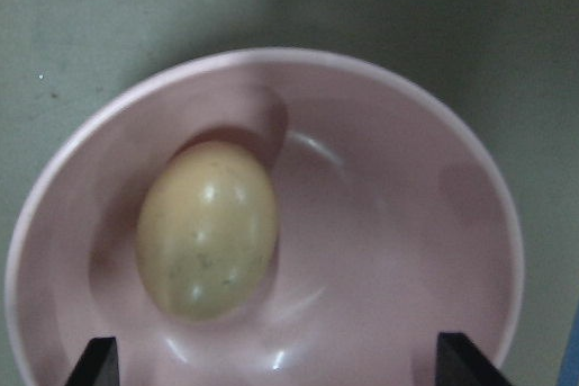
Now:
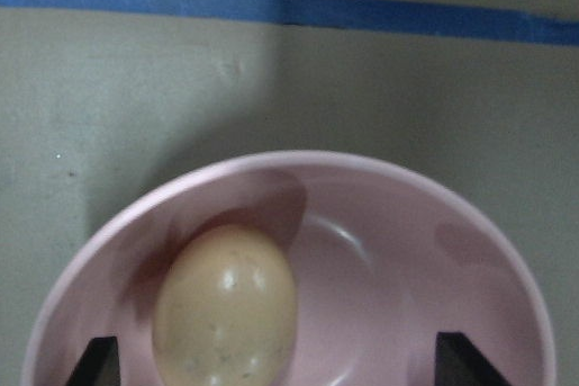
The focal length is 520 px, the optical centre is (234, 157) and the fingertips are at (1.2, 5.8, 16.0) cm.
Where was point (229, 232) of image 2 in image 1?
[212, 146]
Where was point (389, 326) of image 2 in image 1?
[369, 245]
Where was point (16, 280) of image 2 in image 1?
[2, 202]
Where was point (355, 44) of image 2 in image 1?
out of view
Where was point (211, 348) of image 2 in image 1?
[193, 255]
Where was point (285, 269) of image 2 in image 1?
[266, 181]
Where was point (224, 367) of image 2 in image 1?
[205, 273]
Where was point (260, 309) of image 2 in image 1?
[241, 218]
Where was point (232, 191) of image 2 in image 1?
[213, 102]
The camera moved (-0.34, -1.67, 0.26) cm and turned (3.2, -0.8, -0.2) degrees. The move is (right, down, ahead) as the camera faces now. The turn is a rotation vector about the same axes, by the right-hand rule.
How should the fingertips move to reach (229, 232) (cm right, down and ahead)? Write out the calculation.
In image 1: (212, 146)
Lens distortion: small
Without the rotation = (212, 146) rotated by (-3.2, 0.8, 0.2) degrees = (219, 175)
Shift in y = 175 - 232 = -57 px
Pixels from centre = 175 - 157 = 18 px
Depth = (focal length * move down - pixels from centre * move ahead) / shift = (520 * (-1.67) - 18 * 0.26) / (-57) = (-868.4 - 4.68) / (-57) = -873.08 / (-57) = 15.3 cm
Right of the camera = (x - centre x) * depth / focal length = (229 - 234) * 15.3 / 520 = -0.1 cm
Down from the camera = (y - centre y) * depth / focal length = (232 - 157) * 15.3 / 520 = 2.2 cm
From the fingertips = (right, down, depth) - fingertips = (-0.1, 2.2, 15.3) - (1.2, 5.8, 16.0) = (-1.3, -3.6, -0.7) cm
Would closing now pinch that exact spot? no
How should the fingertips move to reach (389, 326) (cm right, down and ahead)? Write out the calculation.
In image 1: (369, 245)
Lens distortion: small
Without the rotation = (369, 245) rotated by (-3.2, 0.8, 0.2) degrees = (378, 276)
Shift in y = 276 - 326 = -50 px
Pixels from centre = 276 - 157 = 119 px
Depth = (focal length * move down - pixels from centre * move ahead) / shift = (520 * (-1.67) - 119 * 0.26) / (-50) = (-868.4 - 30.94) / (-50) = -899.34 / (-50) = 18.0 cm
Right of the camera = (x - centre x) * depth / focal length = (389 - 234) * 18.0 / 520 = 5.4 cm
Down from the camera = (y - centre y) * depth / focal length = (326 - 157) * 18.0 / 520 = 5.8 cm
From the fingertips = (right, down, depth) - fingertips = (5.4, 5.8, 18.0) - (1.2, 5.8, 16.0) = (4.2, 0.0, 2.0) cm
Would closing now pinch that exact spot? no
